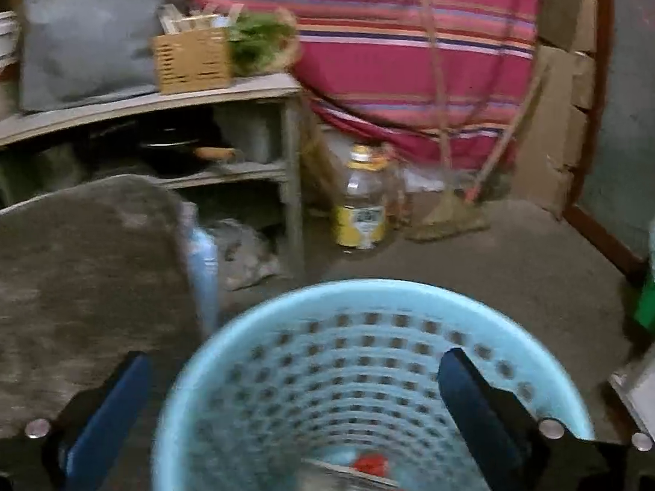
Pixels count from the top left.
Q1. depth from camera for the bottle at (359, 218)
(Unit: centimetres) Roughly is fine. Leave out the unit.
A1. 104

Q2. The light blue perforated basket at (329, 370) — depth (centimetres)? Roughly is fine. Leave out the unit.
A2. 30

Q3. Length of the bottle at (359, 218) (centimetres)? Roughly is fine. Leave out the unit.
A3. 31

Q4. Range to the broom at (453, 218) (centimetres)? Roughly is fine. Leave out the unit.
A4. 120

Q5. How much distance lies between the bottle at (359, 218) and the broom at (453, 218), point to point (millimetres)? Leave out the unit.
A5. 402

